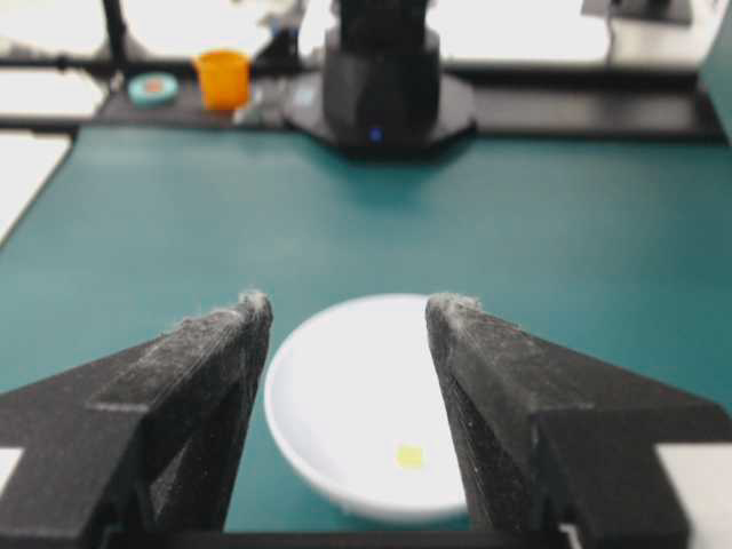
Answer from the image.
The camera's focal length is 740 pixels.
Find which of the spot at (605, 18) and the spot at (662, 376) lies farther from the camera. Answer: The spot at (605, 18).
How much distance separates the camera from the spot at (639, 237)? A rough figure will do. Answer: 0.64 m.
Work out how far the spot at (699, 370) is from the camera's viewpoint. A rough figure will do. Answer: 0.51 m.
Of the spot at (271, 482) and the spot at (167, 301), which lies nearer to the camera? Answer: The spot at (271, 482).
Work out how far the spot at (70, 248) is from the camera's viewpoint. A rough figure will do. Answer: 0.60 m.
